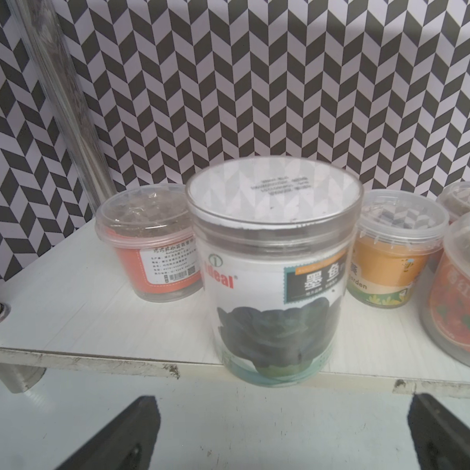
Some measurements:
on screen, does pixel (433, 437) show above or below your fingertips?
below
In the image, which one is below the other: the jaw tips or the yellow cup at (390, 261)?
the jaw tips
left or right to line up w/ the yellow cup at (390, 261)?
right
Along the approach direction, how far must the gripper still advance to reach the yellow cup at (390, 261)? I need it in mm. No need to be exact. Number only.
121
